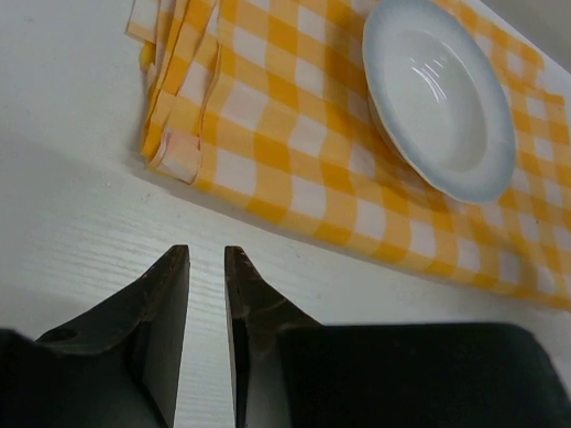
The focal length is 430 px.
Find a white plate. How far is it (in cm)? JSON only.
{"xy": [440, 108], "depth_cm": 37.4}
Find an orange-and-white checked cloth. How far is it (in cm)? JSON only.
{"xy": [250, 23], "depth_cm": 29.0}
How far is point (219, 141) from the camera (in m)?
0.252
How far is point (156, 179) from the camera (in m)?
0.245
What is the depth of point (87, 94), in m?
0.238
